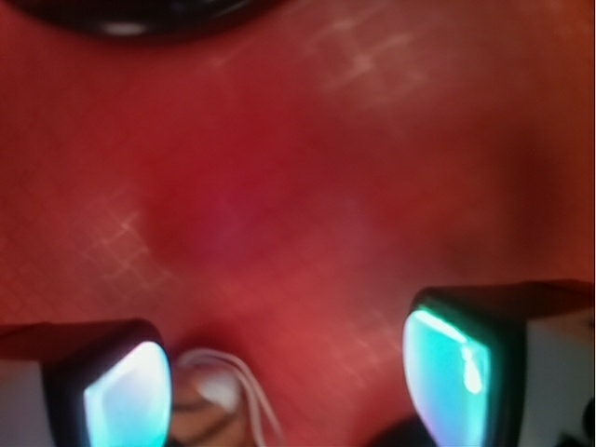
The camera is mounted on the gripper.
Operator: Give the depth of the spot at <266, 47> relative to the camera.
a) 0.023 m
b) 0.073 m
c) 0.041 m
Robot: b
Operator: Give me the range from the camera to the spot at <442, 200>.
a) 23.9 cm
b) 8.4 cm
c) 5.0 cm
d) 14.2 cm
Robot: b
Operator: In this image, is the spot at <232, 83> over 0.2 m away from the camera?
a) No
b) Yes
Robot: a
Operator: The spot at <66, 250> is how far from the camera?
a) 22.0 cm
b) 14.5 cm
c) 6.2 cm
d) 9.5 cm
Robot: d
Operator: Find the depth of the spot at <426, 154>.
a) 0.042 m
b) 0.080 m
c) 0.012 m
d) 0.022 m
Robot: b
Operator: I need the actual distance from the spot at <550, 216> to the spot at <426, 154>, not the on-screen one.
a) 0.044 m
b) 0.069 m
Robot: a
